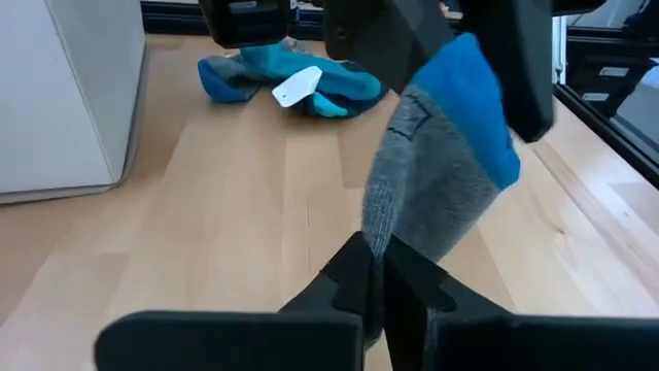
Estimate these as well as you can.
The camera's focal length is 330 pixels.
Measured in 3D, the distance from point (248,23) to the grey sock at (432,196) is 10.4 cm.
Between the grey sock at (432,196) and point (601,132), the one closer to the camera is the grey sock at (432,196).
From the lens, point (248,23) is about 13.9 cm away.
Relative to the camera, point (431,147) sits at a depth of 9.5 cm.
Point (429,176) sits 9.8 cm from the camera.
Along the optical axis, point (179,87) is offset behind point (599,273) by 14.5 cm.
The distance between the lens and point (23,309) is 18.2 cm.
